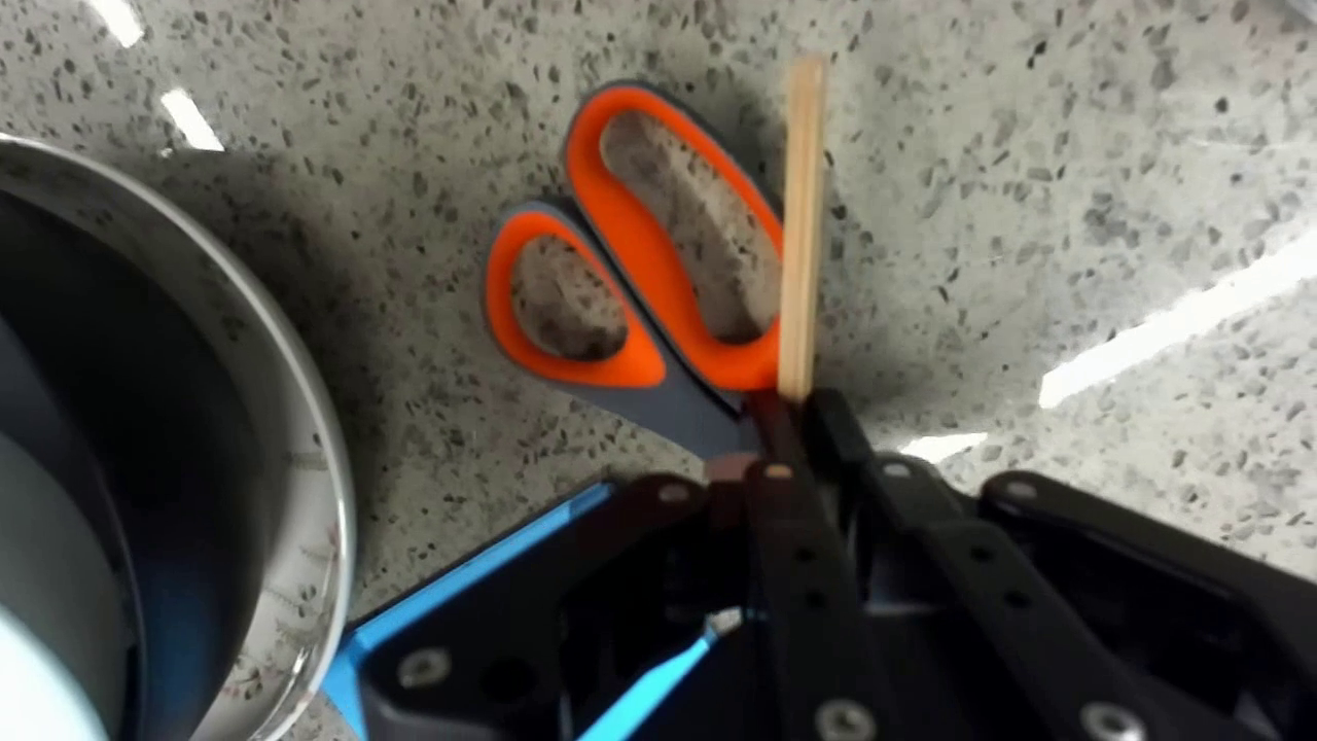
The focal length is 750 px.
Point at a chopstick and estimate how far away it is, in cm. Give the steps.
Position in the image: (802, 227)
Opposite edges: (797, 400), (808, 56)
Apparent span = √((808 - 797)² + (400 - 56)²) = 344 px
Actual span ≈ 6.9 cm
Depth = focal length · actual span / apparent span = 750 · 6.9 / 344 = 15.0 cm
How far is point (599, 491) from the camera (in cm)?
19.4
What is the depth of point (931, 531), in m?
0.105
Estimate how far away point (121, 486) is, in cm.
13.9
